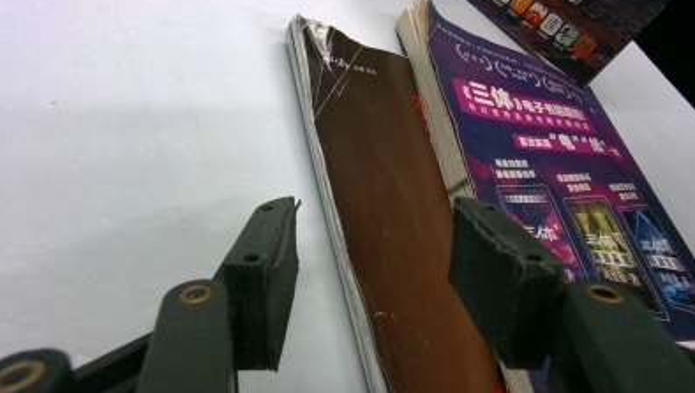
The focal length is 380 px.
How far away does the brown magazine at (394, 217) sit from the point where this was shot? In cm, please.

16.0cm.

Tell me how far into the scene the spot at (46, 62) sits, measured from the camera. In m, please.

0.132m.

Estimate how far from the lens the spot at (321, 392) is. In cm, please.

11.8cm.

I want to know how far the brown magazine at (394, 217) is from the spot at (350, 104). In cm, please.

5.9cm.

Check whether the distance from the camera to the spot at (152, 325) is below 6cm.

No.

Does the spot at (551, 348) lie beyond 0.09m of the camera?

No.

